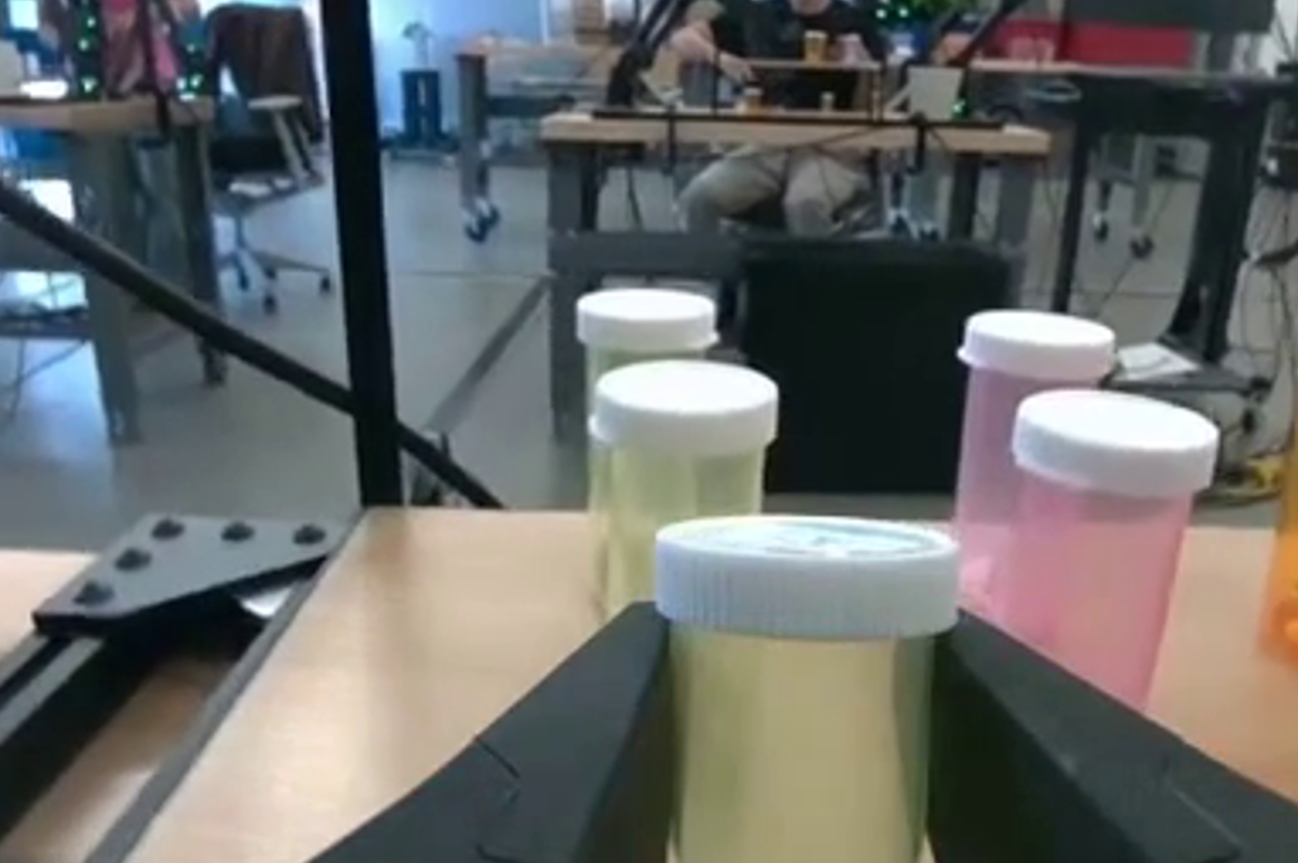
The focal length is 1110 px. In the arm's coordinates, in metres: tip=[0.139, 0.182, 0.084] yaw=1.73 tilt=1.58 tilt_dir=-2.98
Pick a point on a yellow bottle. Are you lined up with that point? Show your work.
Yellow bottle: at (800, 772)
Spot straight below the gripper: (794, 652)
Gap right in the picture ≈ -0.001 m
Gap up in the picture ≈ -0.017 m
Picture right, in the arm's axes = (cos(yaw), sin(yaw)) = (cos(1.73), sin(1.73)) = (-0.159, 0.987)
Picture up, in the arm's axes = (-sin(yaw), cos(yaw)) = (-0.987, -0.159)
Move = gap right × picture right + gap up × picture up = -0.001 × (-0.159, 0.987) + (-0.017) × (-0.987, -0.159) = (0.017, 0.002) m
New position = tip + move = (0.139, 0.182) + (0.017, 0.002) = (0.156, 0.184) m
Length of the move = √(0.017² + 0.002²) = 0.017 m
Lined up (within 0.02 m)? 0.017 < 0.02, so yes
